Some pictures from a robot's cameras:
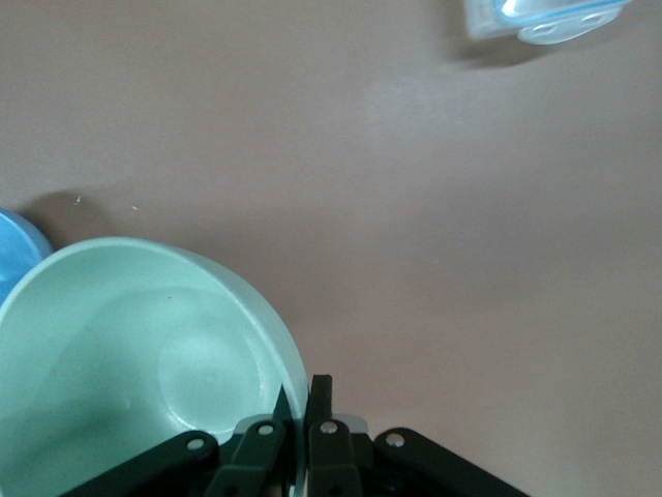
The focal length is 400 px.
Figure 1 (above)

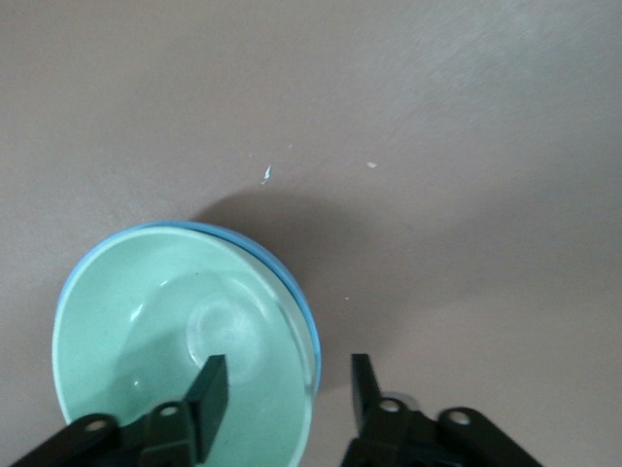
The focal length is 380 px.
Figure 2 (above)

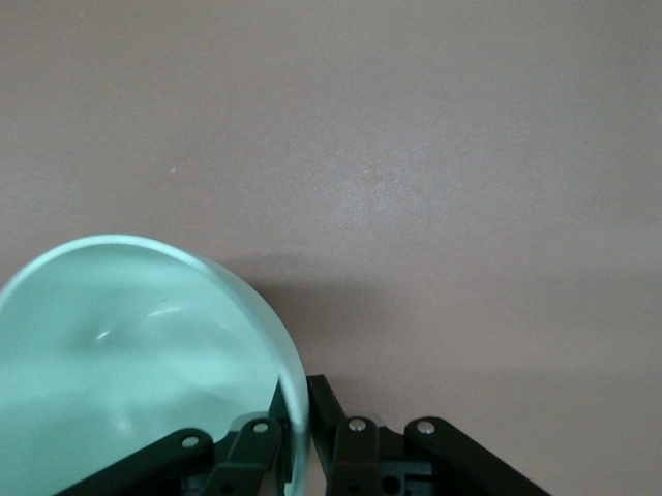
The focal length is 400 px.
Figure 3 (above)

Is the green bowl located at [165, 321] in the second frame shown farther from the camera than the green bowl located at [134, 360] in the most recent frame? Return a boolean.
True
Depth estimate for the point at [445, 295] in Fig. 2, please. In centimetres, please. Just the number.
21.5
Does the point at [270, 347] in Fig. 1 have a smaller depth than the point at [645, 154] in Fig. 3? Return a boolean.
True
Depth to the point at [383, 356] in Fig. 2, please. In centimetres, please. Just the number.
22.4
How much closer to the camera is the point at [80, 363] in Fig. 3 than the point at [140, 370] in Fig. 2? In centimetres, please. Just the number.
3.1
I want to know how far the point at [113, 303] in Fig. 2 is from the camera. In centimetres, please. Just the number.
18.7
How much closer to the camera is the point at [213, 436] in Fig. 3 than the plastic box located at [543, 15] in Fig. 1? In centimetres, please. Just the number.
13.9
